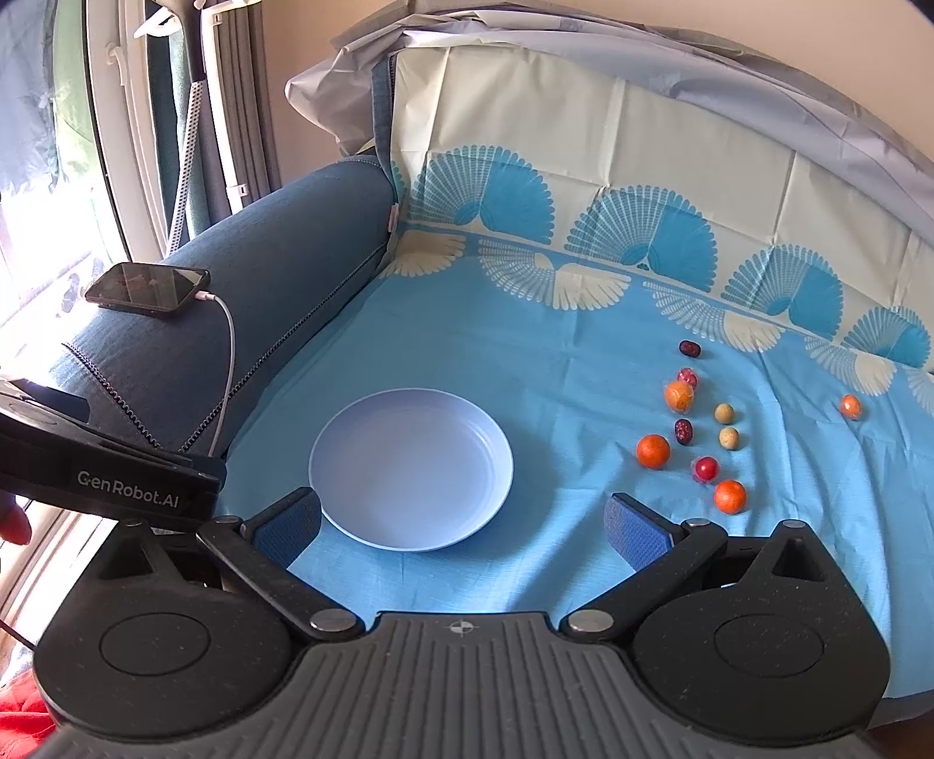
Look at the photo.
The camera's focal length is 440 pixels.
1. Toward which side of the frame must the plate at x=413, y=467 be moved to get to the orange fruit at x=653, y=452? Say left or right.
right
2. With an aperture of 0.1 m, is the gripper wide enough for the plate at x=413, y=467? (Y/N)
N
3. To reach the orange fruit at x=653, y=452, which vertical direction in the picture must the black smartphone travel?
down
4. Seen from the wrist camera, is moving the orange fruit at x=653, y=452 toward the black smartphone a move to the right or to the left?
left
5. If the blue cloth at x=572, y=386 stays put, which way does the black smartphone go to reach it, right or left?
right
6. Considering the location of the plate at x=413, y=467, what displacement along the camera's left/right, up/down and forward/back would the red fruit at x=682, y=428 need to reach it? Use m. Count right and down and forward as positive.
[-0.305, +0.033, -0.033]
